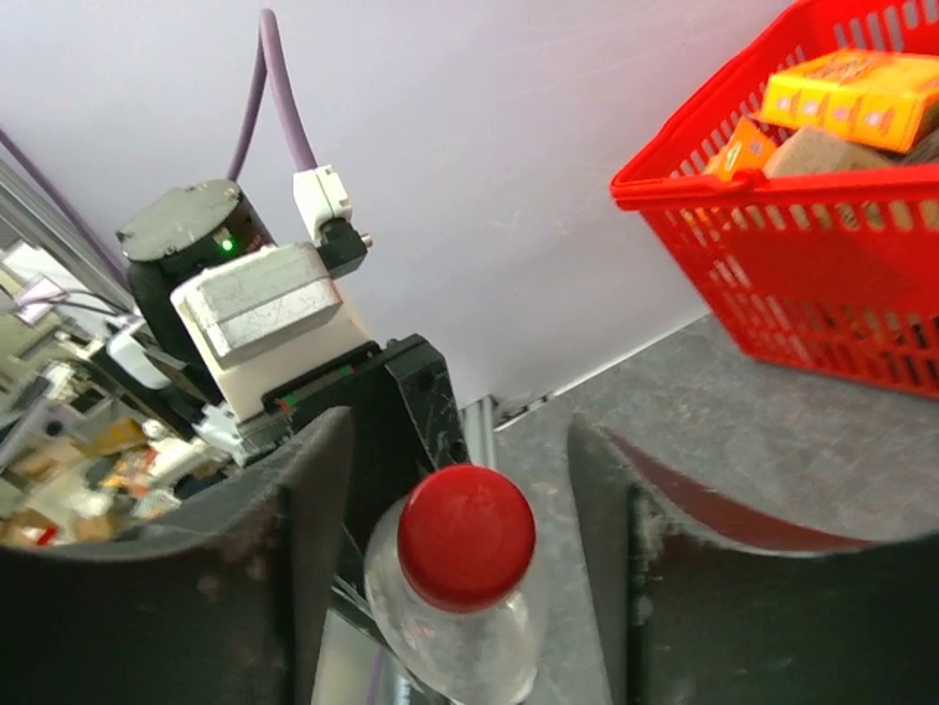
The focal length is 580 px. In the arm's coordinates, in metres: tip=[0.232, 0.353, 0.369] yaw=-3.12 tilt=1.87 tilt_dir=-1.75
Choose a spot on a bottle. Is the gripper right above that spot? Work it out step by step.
Bottle: pixel (455, 580)
Going straight down, the gripper lands: below the image
Gap right in the image ≈ -0.008 m
Gap up in the image ≈ -0.040 m, ignoring height (the point only appears above the landing spot because of the viewpoint)
Image right, in the arm's axes = (cos(yaw), sin(yaw)) = (cos(-3.12), sin(-3.12)) = (-1.000, -0.022)
Image up, in the arm's axes = (-sin(yaw), cos(yaw)) = (0.022, -1.000)
Move = gap right * image right + gap up * image up = -0.008 * (-1.000, -0.022) + (-0.040) * (0.022, -1.000) = (0.007, 0.040) m
New position = tip + move = (0.232, 0.353) + (0.007, 0.040) = (0.239, 0.393) m
Length of the move = sqrt(0.007^2 + 0.040^2) = 0.041 m
Lined up (within 0.02 m)? 0.041 >= 0.02, so no
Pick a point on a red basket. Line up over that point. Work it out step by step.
Red basket: pixel (819, 290)
Going straight down, the gripper lands: below the image
Gap right in the image ≈ 0.184 m
Gap up in the image ≈ 0.273 m
Image right, in the arm's axes = (cos(yaw), sin(yaw)) = (cos(-3.12), sin(-3.12)) = (-1.000, -0.022)
Image up, in the arm's axes = (-sin(yaw), cos(yaw)) = (0.022, -1.000)
Move = gap right * image right + gap up * image up = 0.184 * (-1.000, -0.022) + 0.273 * (0.022, -1.000) = (-0.178, -0.277) m
New position = tip + move = (0.232, 0.353) + (-0.178, -0.277) = (0.054, 0.076) m
Length of the move = sqrt((-0.178)^2 + (-0.277)^2) = 0.329 m
Lined up already (within 0.02 m)? 0.329 >= 0.02, so no
